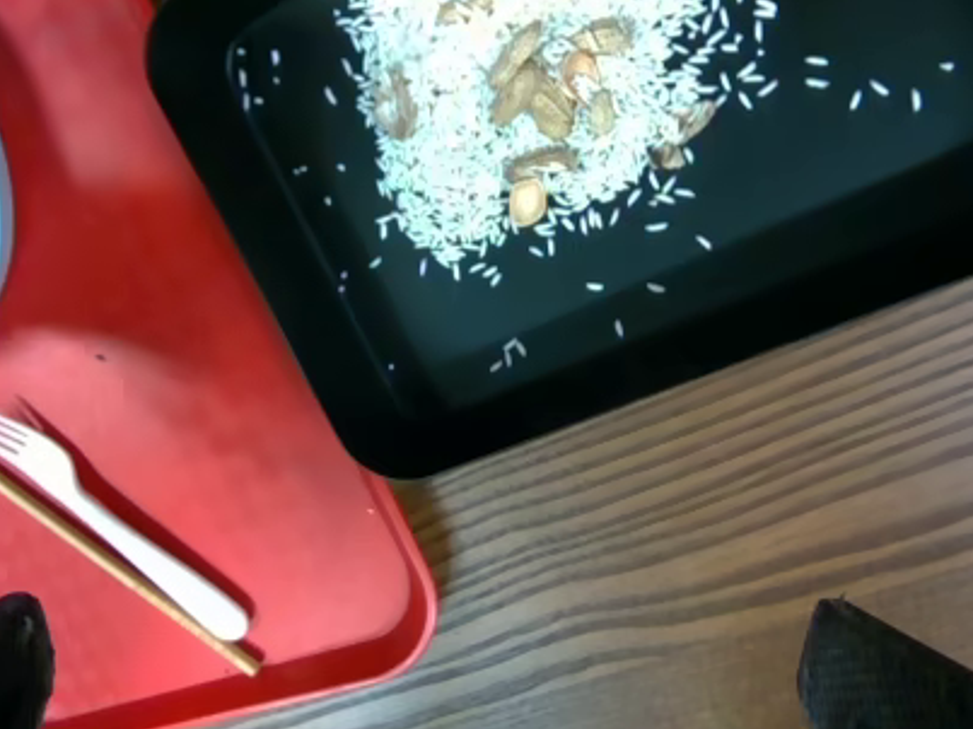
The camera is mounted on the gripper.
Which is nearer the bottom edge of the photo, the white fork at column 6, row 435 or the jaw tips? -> the jaw tips
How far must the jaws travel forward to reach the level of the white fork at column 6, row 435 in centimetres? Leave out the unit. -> 24.5
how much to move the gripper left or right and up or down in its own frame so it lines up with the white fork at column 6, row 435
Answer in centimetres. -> 20.0 left; 12.0 down
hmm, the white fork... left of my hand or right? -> left
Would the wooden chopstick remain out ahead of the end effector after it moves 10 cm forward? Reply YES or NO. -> YES
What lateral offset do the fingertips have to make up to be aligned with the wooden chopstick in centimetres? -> 19.5 left
